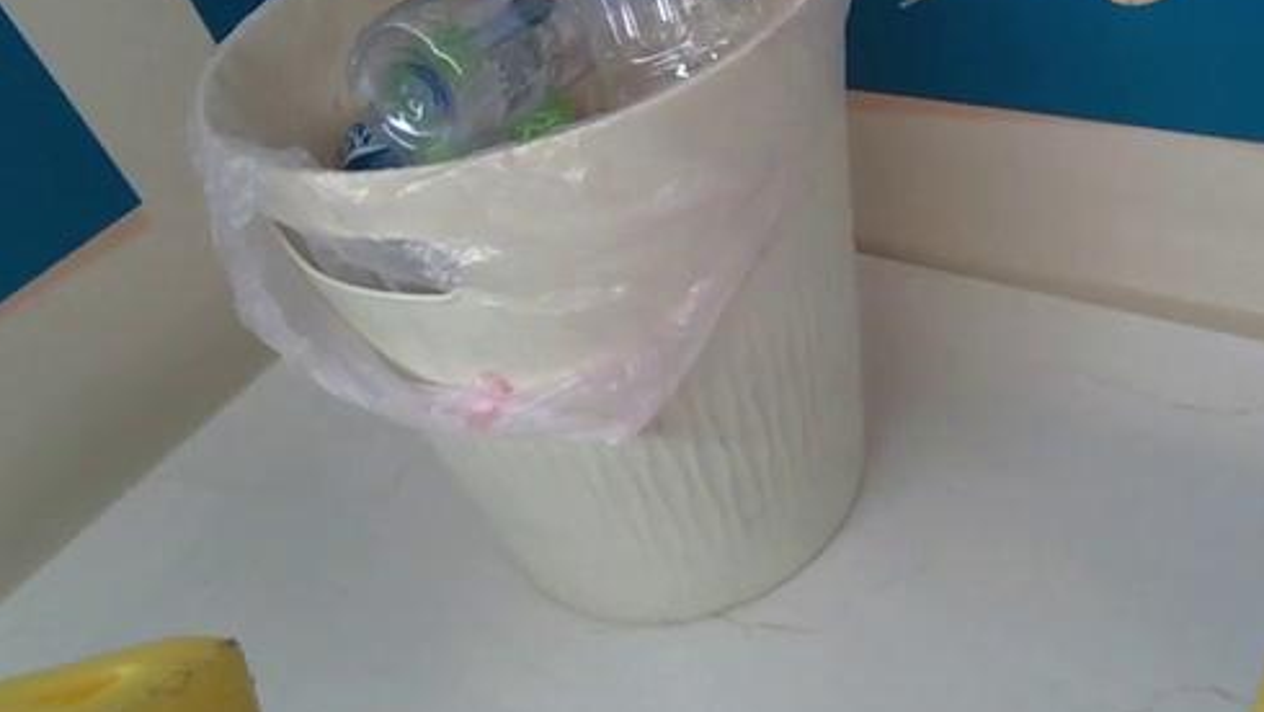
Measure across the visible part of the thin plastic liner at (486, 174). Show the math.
Actual span ≈ 21.3 cm
Opposite edges: (213, 212), (811, 129)
Span in the image = √((811 - 213)² + (212 - 129)²) = 604 px
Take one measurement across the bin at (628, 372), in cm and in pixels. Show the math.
Actual span ≈ 24.7 cm
Opposite edges: (226, 255), (853, 233)
Span in the image = √((853 - 226)² + (255 - 233)²) = 627 px
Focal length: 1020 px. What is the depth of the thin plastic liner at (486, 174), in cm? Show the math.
Depth = focal length · actual span / span in the image = 1020 · 21.3 / 604 = 36.0 cm
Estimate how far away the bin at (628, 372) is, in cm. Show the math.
Depth = focal length · actual span / span in the image = 1020 · 24.7 / 627 = 40.2 cm
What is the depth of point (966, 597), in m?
0.50
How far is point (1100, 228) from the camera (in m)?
0.60
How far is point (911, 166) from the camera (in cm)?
65.1
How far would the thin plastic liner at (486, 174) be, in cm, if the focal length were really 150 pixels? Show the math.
Depth = focal length · actual span / span in the image = 150 · 21.3 / 604 = 5.3 cm
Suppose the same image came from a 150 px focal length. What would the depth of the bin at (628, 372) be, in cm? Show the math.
Depth = focal length · actual span / span in the image = 150 · 24.7 / 627 = 5.9 cm
